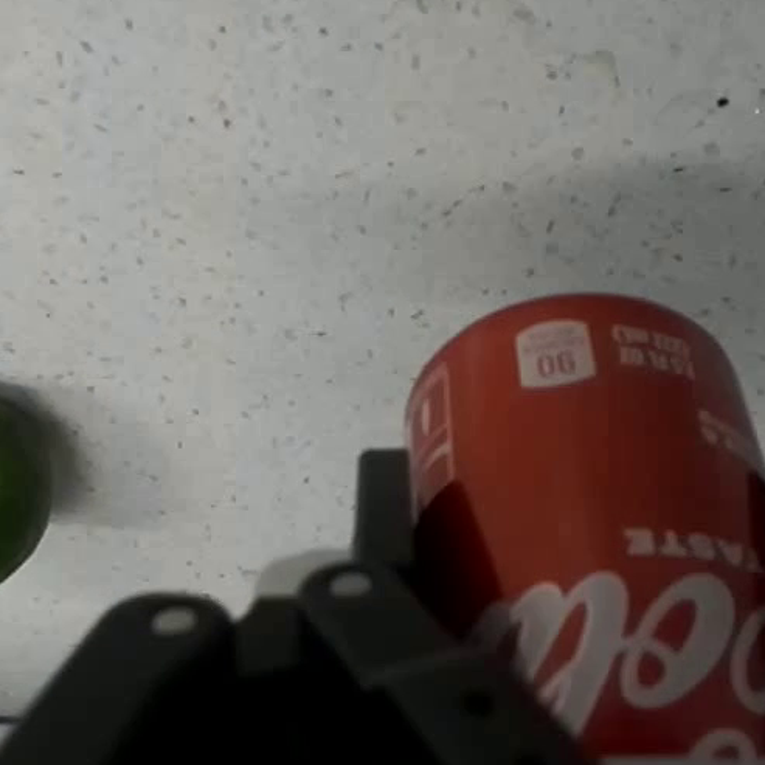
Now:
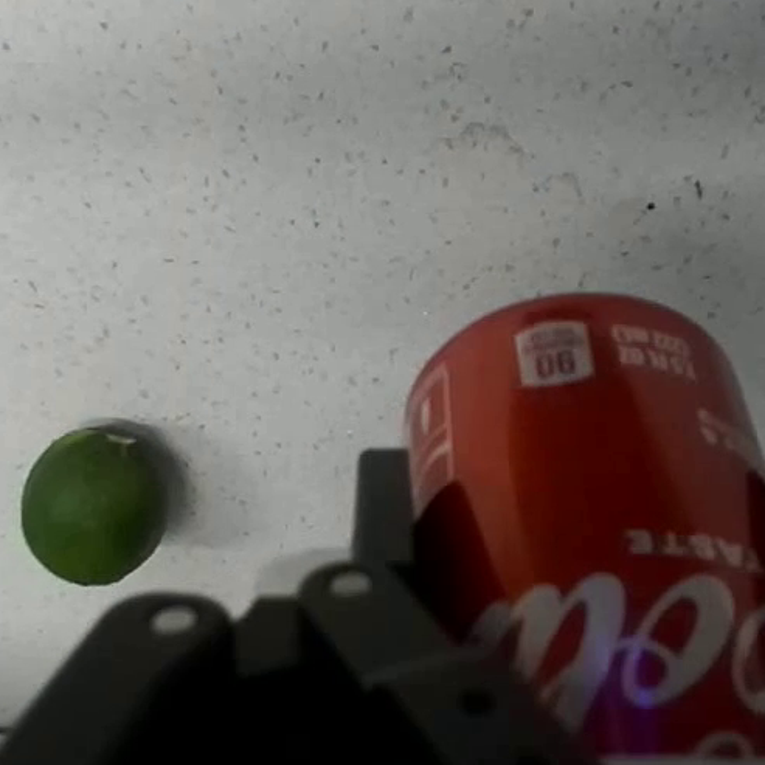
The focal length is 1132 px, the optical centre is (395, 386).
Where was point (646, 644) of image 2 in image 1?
moved
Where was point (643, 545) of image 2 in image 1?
moved
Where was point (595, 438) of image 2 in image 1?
moved
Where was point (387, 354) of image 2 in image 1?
[336, 301]
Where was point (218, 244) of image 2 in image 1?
[86, 150]
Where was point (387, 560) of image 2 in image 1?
on the gripper
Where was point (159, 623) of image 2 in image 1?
on the gripper
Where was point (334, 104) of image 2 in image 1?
out of view
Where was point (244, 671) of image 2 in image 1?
on the gripper
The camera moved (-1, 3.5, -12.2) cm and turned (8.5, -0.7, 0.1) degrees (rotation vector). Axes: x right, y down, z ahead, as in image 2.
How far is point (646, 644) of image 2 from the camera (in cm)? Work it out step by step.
Same point in image 1: it moved, so can't triangulate
Depth by eye ~ 13.2 cm
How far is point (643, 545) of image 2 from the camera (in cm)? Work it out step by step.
Same point in image 1: it moved, so can't triangulate
Depth by eye ~ 13.9 cm
